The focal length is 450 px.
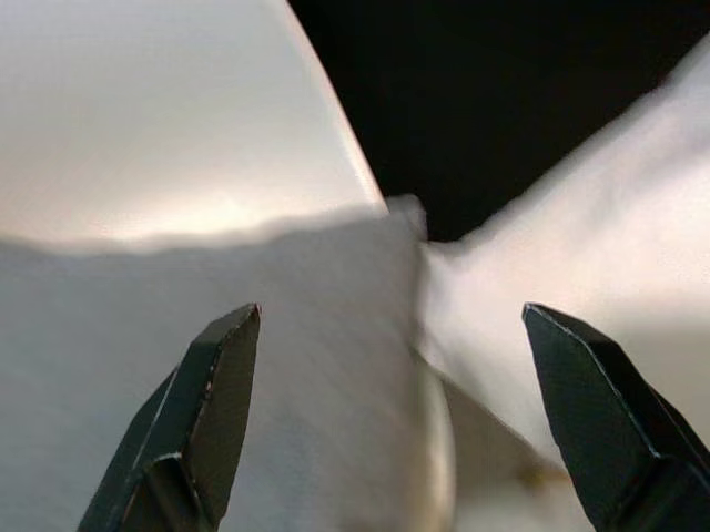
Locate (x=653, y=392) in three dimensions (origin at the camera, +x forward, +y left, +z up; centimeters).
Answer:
(7.7, -5.1, -2.3)

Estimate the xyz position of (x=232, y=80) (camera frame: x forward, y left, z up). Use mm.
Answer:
(366, 100, 147)

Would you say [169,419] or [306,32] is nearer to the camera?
[169,419]

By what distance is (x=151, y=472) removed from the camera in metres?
0.066

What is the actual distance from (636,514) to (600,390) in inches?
0.78

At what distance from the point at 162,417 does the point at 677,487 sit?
8.0 cm

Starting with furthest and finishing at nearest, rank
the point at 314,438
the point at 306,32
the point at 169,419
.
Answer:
the point at 306,32 → the point at 314,438 → the point at 169,419

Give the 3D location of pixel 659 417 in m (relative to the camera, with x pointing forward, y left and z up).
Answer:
(0.072, -0.049, -0.025)

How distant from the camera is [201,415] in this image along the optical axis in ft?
0.243

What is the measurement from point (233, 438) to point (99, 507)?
2.8cm

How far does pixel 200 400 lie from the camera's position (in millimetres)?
75

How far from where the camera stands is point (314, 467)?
0.223 metres

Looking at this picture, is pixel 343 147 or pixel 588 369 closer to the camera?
pixel 588 369

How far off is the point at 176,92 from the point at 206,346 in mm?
340

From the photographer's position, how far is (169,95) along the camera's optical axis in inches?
14.41

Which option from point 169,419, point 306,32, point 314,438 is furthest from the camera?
point 306,32

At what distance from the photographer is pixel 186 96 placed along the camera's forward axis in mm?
367

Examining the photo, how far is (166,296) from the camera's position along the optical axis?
271 millimetres

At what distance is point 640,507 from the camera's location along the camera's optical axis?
73 mm

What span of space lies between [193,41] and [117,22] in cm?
5.4

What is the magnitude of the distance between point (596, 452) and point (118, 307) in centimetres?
28.3

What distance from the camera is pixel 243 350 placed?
3.90 inches

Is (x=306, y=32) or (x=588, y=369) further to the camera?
(x=306, y=32)
